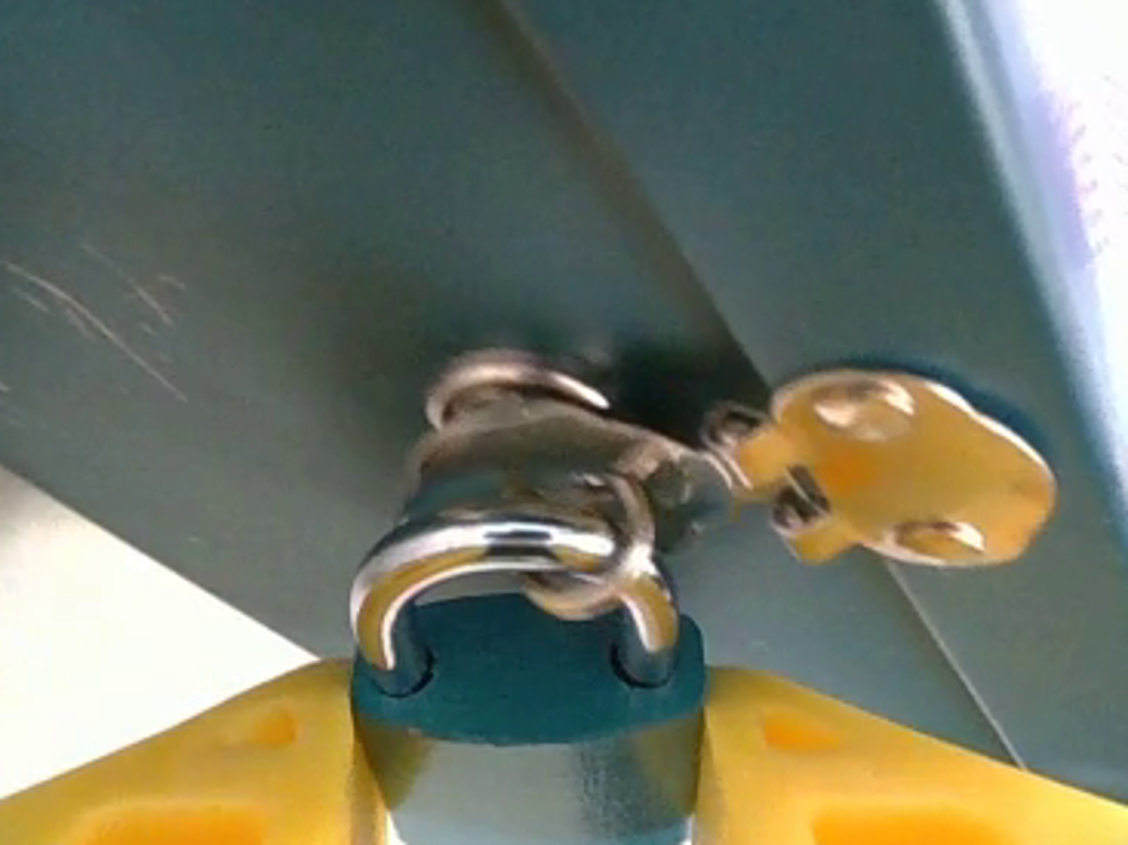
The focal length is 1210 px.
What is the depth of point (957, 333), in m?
0.061
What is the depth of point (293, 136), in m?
0.060
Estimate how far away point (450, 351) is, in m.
0.074
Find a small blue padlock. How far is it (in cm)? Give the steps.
Position in the image: (527, 735)
Edges: (351, 688), (705, 688)
Apparent size = 705 - 351 = 354 px
Physical size ~ 2.4 cm
Depth = focal length * physical size / apparent size = 1210 * 2.4 / 354 = 8.2 cm
